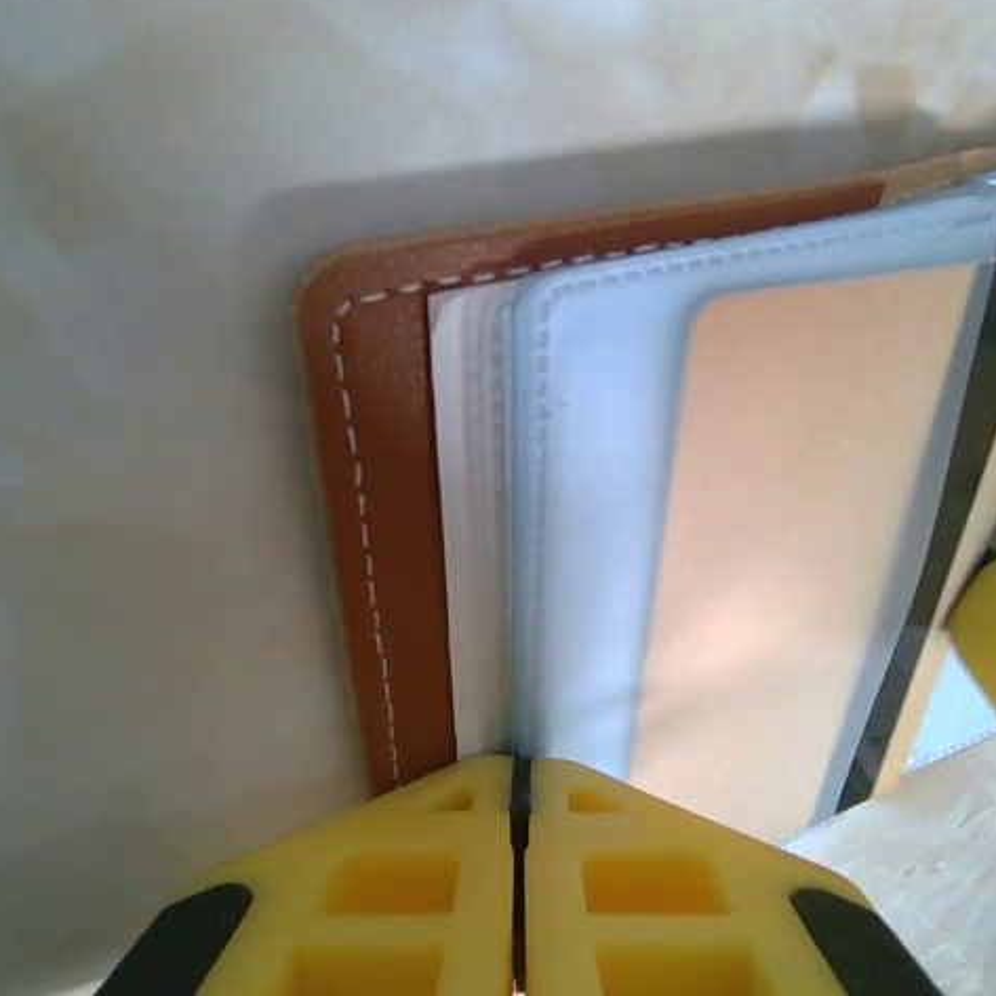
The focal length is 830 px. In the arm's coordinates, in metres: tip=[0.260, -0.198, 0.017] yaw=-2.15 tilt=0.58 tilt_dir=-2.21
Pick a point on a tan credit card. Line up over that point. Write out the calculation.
Tan credit card: pixel (803, 533)
Spot straight below the gripper: (496, 769)
Error right in the image ≈ 0.037 m
Error up in the image ≈ 0.025 m
Image right, in the arm's axes = (cos(yaw), sin(yaw)) = (cos(-2.15), sin(-2.15)) = (-0.547, -0.837)
Image up, in the arm's axes = (-sin(yaw), cos(yaw)) = (0.837, -0.547)
Move = error right × image right + error up × image up = 0.037 × (-0.547, -0.837) + 0.025 × (0.837, -0.547) = (0.001, -0.045) m
Goal = tip + move = (0.260, -0.198) + (0.001, -0.045) = (0.261, -0.243) m
Distance to move = √(0.001² + (-0.045)²) = 0.045 m
Already lined up (within 0.02 m)? 0.045 ≥ 0.02, so no
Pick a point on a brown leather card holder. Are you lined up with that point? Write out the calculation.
Brown leather card holder: pixel (361, 512)
Spot straight below the gripper: (496, 769)
Error right in the image ≈ -0.014 m
Error up in the image ≈ 0.040 m
Image right, in the arm's axes = (cos(yaw), sin(yaw)) = (cos(-2.15), sin(-2.15)) = (-0.547, -0.837)
Image up, in the arm's axes = (-sin(yaw), cos(yaw)) = (0.837, -0.547)
Move = error right × image right + error up × image up = -0.014 × (-0.547, -0.837) + 0.040 × (0.837, -0.547) = (0.041, -0.010) m
Goal = tip + move = (0.260, -0.198) + (0.041, -0.010) = (0.301, -0.208) m
Distance to move = √(0.041² + (-0.010)²) = 0.042 m
Lined up (within 0.02 m)? 0.042 ≥ 0.02, so no
